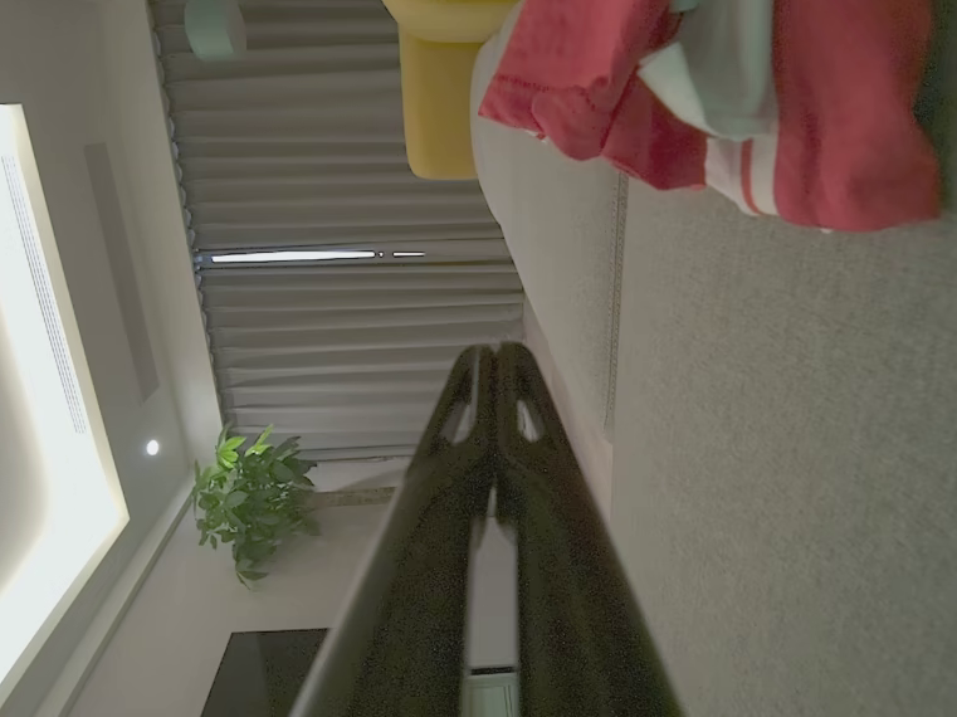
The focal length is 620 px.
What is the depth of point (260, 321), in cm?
396.0
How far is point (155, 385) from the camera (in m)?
3.805
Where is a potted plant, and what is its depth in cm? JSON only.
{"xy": [255, 486], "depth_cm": 338.1}
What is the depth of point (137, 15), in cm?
325.0
